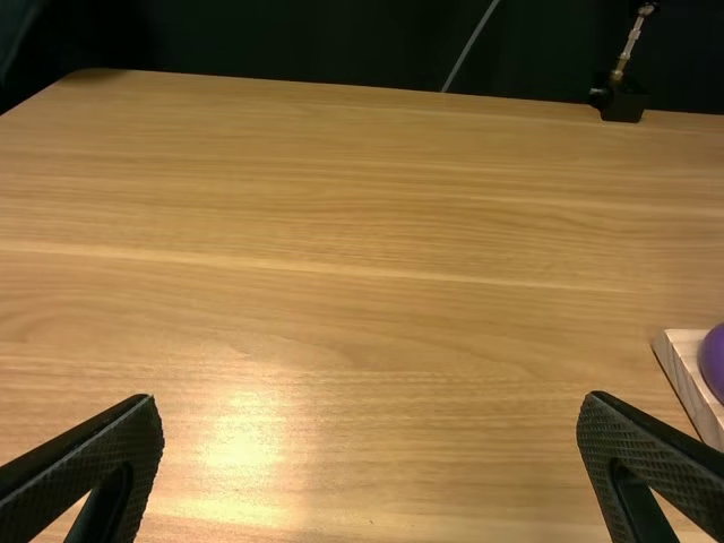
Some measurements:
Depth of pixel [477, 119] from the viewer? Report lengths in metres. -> 0.518 metres
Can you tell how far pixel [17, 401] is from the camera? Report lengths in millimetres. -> 226 millimetres
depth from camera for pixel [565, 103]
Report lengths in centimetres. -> 57.0 centimetres
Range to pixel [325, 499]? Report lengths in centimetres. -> 19.9 centimetres
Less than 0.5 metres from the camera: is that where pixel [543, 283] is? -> yes
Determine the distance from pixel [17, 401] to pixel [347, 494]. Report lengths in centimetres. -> 17.7 centimetres
